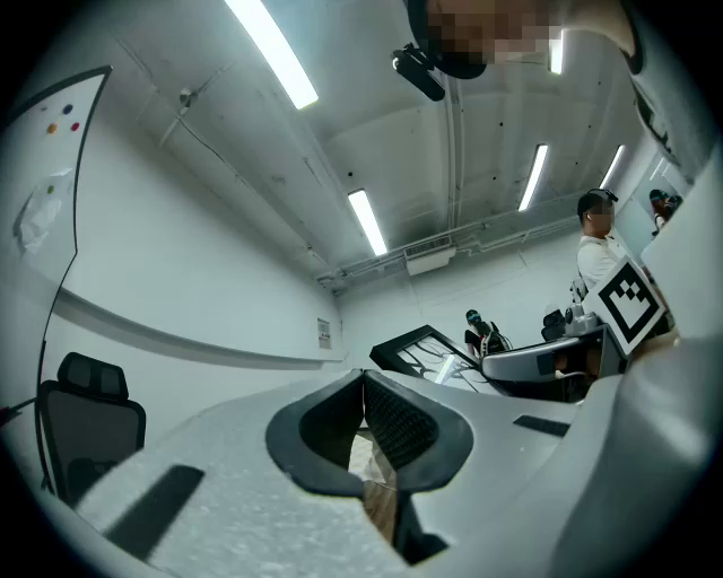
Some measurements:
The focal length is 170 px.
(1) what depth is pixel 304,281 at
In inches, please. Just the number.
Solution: 115.9
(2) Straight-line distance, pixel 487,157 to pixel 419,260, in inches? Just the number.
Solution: 85.3
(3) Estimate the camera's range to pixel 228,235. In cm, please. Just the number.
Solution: 162.4
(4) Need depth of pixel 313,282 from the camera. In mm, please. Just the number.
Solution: 3226
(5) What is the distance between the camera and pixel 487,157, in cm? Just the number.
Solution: 200.7
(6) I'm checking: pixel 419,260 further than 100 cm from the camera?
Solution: yes
